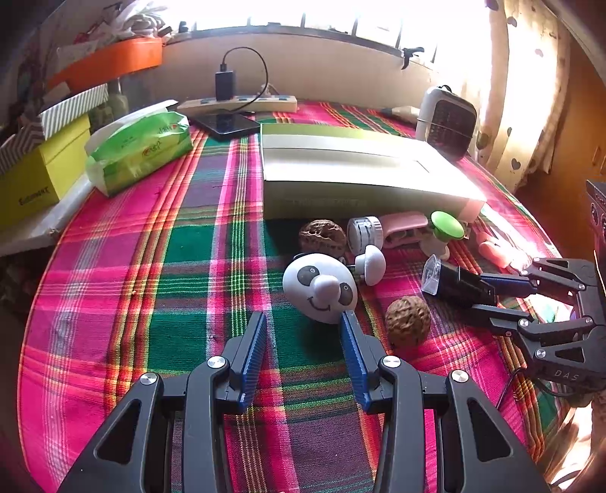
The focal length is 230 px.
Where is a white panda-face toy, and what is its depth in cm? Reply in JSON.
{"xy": [318, 284], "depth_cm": 12.1}
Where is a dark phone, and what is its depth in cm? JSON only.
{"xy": [224, 125], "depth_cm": 30.8}
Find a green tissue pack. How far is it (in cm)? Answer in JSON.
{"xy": [156, 139], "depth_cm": 20.9}
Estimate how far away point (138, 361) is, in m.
0.100
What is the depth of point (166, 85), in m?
0.404
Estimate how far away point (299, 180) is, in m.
0.161
